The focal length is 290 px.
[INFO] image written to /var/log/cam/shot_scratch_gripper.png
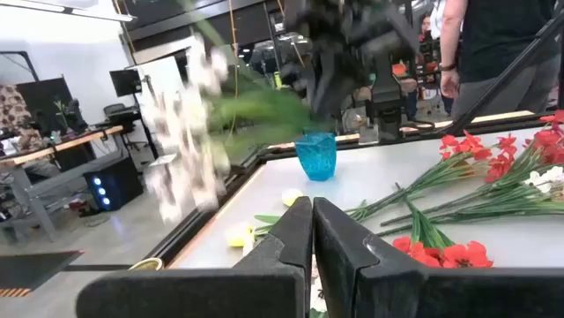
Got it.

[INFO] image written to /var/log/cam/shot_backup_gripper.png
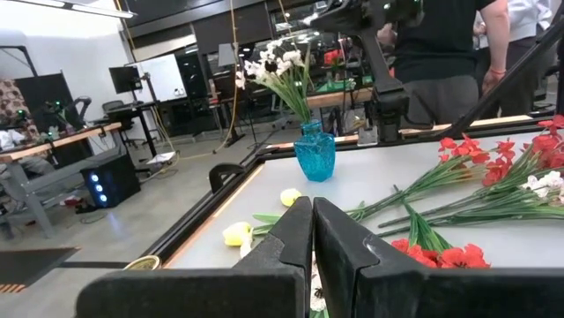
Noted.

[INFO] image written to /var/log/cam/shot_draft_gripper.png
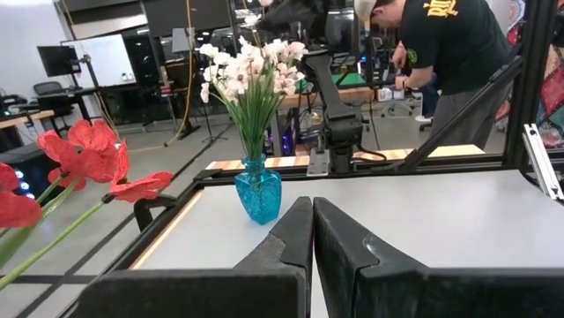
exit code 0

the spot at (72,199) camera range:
288.1 centimeters
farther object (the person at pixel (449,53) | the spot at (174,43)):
The spot at (174,43)
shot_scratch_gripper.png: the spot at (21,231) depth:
306.3 centimeters
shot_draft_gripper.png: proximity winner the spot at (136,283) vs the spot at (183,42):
The spot at (136,283)
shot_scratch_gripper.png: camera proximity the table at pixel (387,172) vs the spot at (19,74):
The table at pixel (387,172)
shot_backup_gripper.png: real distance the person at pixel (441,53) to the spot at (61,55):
474.5 centimeters
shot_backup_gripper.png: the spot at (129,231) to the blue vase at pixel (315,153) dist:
253.2 centimeters
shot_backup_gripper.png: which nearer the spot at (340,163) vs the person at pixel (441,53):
The spot at (340,163)
